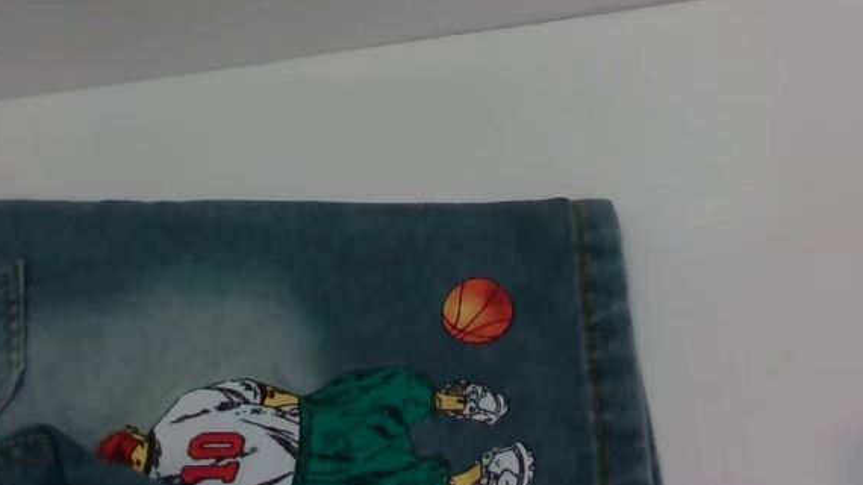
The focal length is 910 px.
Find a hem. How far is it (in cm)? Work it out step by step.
Location: (600, 314)
Edge pixels: (584, 351), (634, 346)
Span in pixels = √((634 - 584)² + (351 - 346)²) = 50 px
Real span ≈ 1.7 cm
Depth = focal length · real span / span in pixels = 910 · 1.7 / 50 = 30.9 cm
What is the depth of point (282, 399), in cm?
34.4
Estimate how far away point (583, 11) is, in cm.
44.5
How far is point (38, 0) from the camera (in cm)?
46.4
